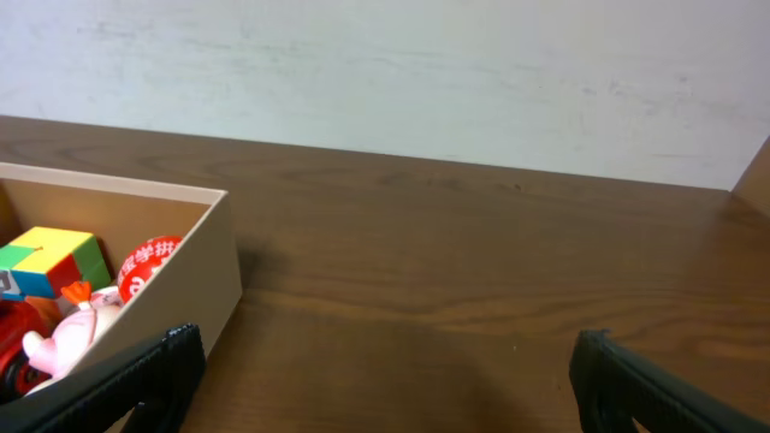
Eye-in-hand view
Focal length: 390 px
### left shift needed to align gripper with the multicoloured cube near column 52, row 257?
yes

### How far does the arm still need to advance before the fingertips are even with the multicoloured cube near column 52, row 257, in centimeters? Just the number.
17.0

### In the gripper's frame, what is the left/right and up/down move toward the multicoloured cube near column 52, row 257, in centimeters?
left by 24.2; down by 7.5

